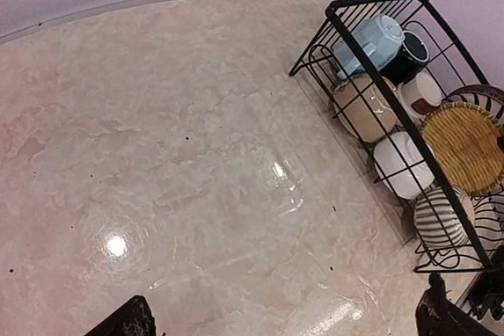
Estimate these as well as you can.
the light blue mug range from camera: 431 millimetres.
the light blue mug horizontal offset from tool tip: 152 millimetres right.
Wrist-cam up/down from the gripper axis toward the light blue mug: Up.
